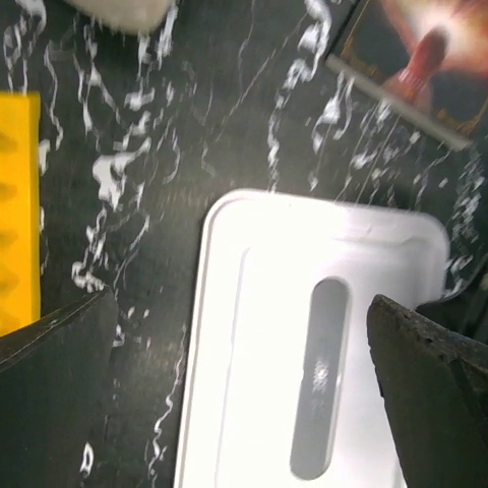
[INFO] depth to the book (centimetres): 37.0
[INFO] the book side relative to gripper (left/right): right
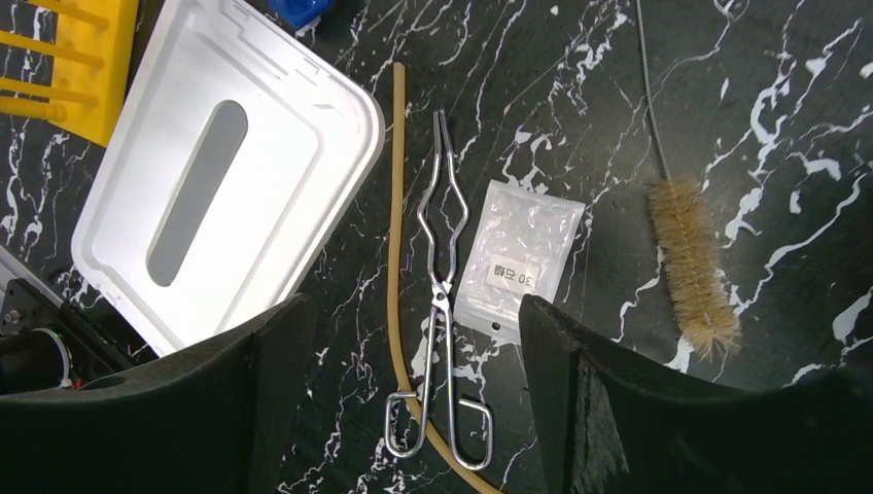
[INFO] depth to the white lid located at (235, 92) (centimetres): 32.7
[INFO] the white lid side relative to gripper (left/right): left
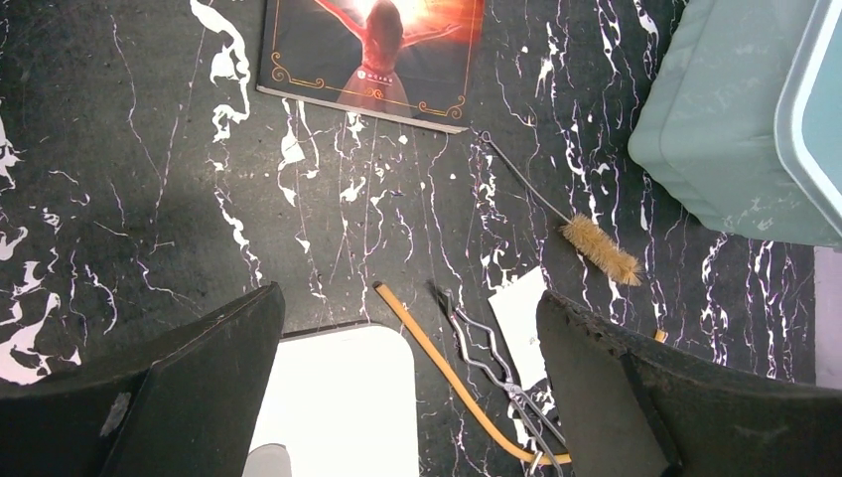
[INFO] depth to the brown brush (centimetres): 37.2
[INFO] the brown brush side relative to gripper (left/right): right
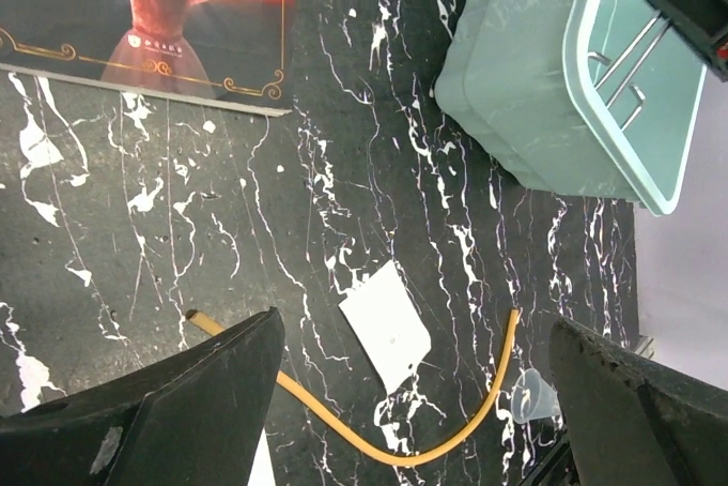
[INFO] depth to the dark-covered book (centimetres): 24.1
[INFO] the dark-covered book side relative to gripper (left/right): left
